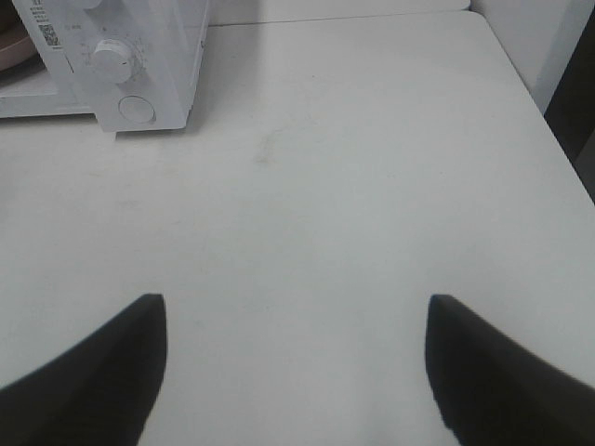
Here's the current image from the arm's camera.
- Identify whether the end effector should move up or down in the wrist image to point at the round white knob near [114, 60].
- up
